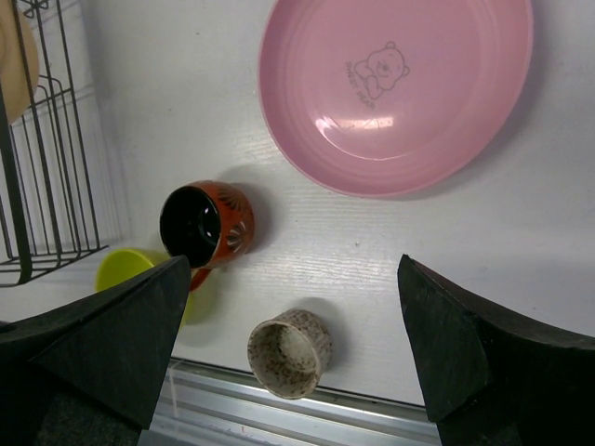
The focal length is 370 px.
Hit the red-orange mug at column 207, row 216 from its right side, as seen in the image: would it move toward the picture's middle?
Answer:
No.
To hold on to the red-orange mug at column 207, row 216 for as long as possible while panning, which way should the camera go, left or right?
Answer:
Left.
